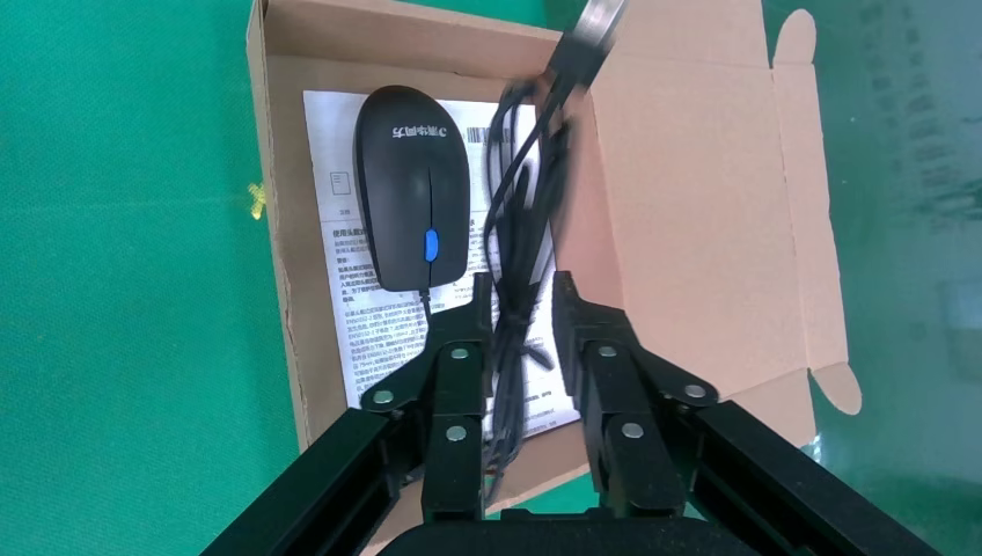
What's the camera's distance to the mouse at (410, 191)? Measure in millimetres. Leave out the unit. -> 241
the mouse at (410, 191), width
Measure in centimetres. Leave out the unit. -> 5.5
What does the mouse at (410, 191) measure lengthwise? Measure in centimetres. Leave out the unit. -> 10.2
